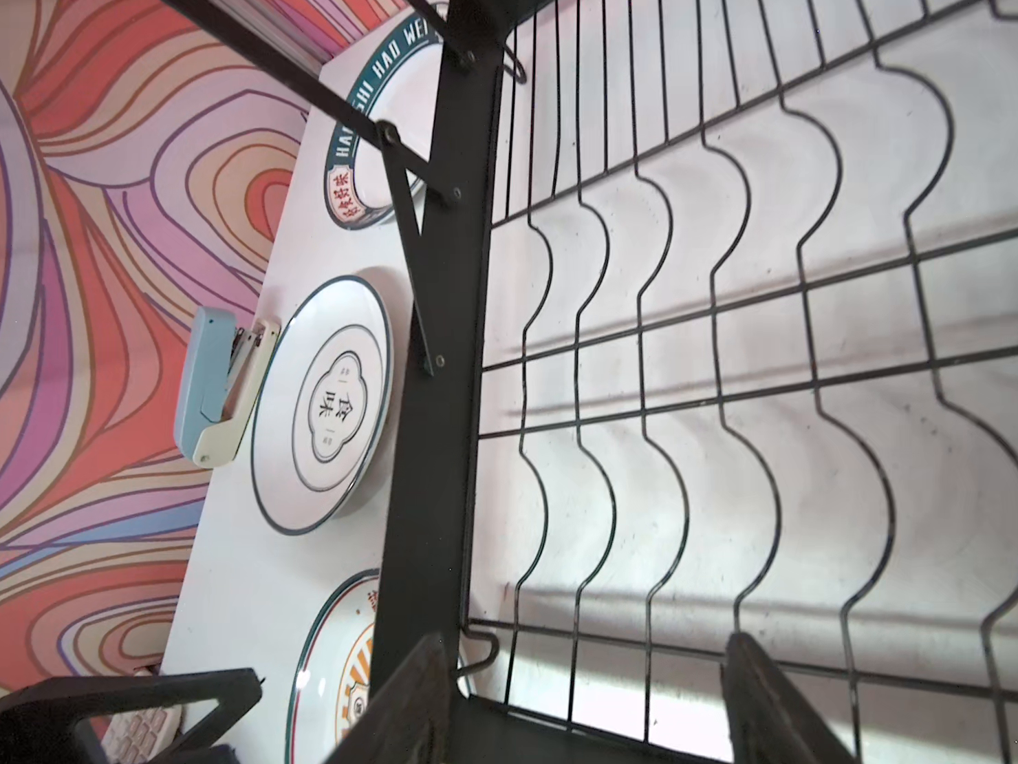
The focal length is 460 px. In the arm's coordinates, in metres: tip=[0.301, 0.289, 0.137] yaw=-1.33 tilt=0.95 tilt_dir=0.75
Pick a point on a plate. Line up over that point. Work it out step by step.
Plate: pixel (322, 407)
Where the gripper would land: (729, 610)
Offset right in the image: about -0.347 m
Offset up in the image: about 0.142 m
Image right, in the arm's axes = (cos(yaw), sin(yaw)) = (cos(-1.33), sin(-1.33)) = (0.238, -0.971)
Image up, in the arm's axes = (-sin(yaw), cos(yaw)) = (0.971, 0.238)
Move = offset right * image right + offset up * image up = -0.347 * (0.238, -0.971) + 0.142 * (0.971, 0.238) = (0.055, 0.371) m
Goal = tip + move = (0.301, 0.289) + (0.055, 0.371) = (0.356, 0.660) m
Length of the move = sqrt(0.055^2 + 0.371^2) = 0.375 m
Lined up to begin with (within 0.02 m)? 0.375 >= 0.02, so no
